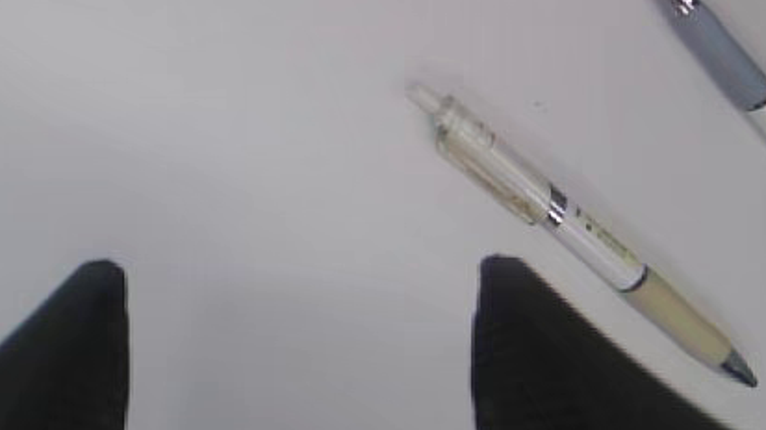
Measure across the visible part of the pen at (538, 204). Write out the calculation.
Physical size ≈ 14.7 cm
Opposite edges: (408, 92), (752, 387)
Size in the image = √((752 - 408)² + (387 - 92)²) = 453 px
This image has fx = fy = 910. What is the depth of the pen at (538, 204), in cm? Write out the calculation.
Distance from the camera = focal length · physical size / size in the image = 910 · 14.7 / 453 = 29.5 cm
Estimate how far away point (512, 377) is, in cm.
10.2
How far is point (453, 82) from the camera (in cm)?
29.4
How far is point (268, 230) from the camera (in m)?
0.281
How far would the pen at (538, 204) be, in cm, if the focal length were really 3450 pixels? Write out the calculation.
Distance from the camera = focal length · physical size / size in the image = 3450 · 14.7 / 453 = 112.0 cm
